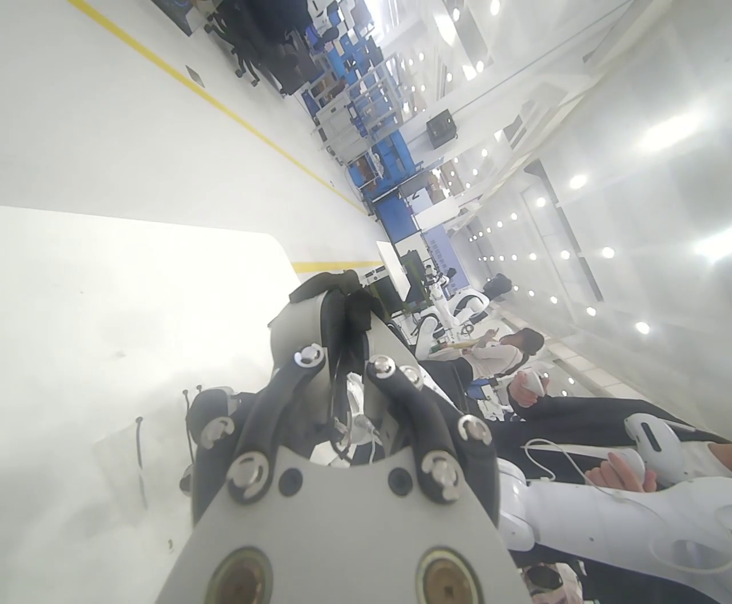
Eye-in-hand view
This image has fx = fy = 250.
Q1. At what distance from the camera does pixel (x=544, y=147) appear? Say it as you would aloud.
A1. Five hundred ten centimetres.

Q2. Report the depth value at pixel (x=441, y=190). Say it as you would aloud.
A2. Six hundred twenty-eight centimetres.

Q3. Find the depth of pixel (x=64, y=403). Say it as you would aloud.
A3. Twenty-four centimetres.

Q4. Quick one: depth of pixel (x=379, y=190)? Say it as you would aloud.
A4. Five hundred eighty-two centimetres.

